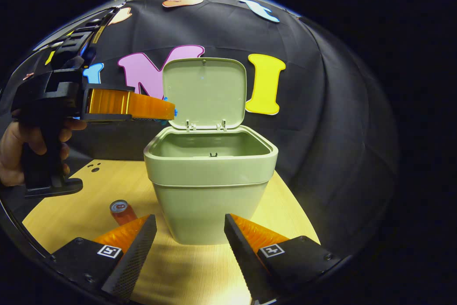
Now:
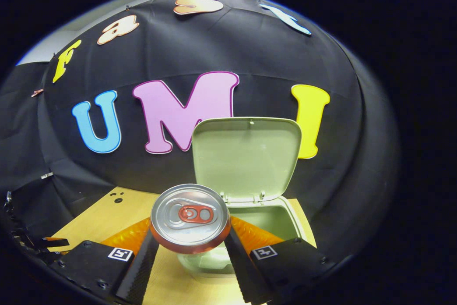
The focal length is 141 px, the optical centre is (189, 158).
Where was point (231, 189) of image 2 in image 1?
[195, 117]
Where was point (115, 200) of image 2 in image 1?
[92, 170]
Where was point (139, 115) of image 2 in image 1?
[121, 80]
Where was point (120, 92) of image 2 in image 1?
[107, 64]
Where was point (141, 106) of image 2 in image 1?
[123, 73]
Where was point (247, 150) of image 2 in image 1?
[204, 81]
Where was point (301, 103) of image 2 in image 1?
[257, 67]
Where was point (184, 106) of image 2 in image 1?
[159, 69]
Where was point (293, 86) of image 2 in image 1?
[249, 55]
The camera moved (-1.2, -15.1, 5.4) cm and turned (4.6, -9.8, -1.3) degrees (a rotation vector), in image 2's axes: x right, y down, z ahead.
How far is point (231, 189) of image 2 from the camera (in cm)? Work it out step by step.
Match in image 1: (195, 117)
Lens distortion: too large to triangulate
Estimated depth ≈ 26.0 cm
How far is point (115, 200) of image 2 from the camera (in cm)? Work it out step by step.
Match in image 1: (92, 170)
Lens distortion: too large to triangulate
Estimated depth ≈ 69.8 cm
